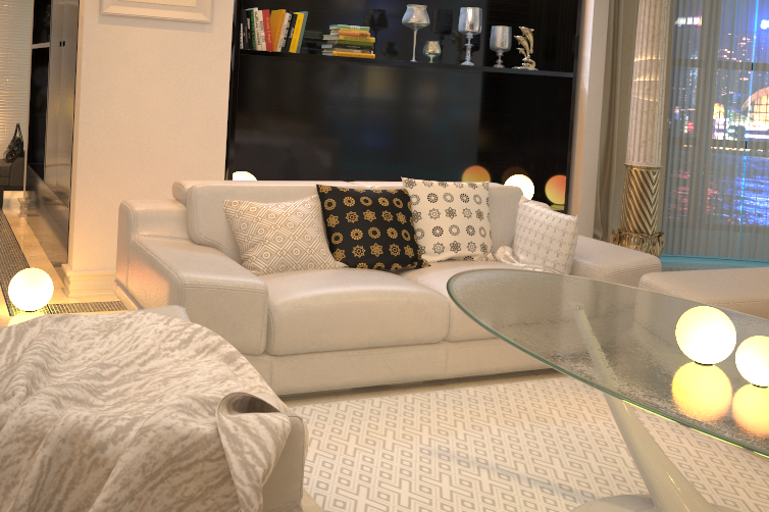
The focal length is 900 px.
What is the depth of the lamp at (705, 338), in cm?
230.4
